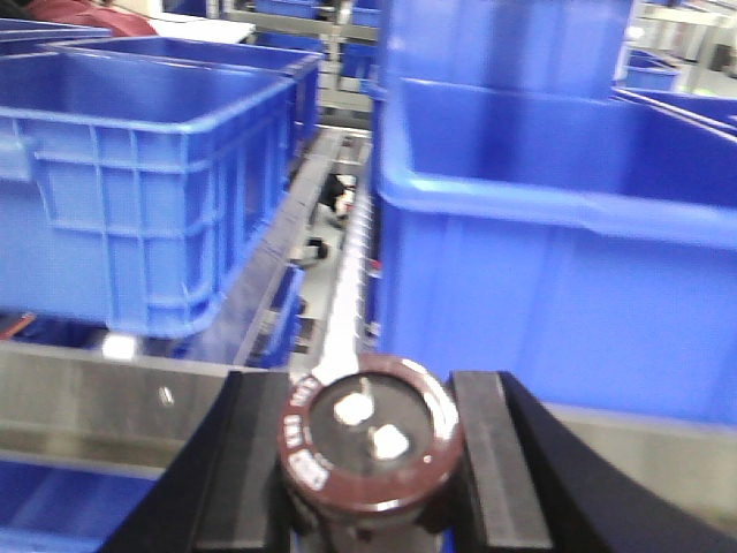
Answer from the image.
What's farther from the viewpoint: the surface at (526, 410) or the surface at (255, 283)? Answer in JSON. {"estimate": "surface at (255, 283)"}
Which has the lower depth value, the cylindrical capacitor at pixel (371, 432) or the surface at (639, 262)? Answer in JSON. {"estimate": "cylindrical capacitor at pixel (371, 432)"}
Less than 20 cm between the lens and the surface at (180, 410)? Answer in JSON. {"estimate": false}
Distance from camera to the surface at (122, 301): does it exceed 20 cm? Answer in JSON. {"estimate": true}
What's the range from the camera to the surface at (19, 84)? Answer in centimeters. Answer in JSON. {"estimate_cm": 65}
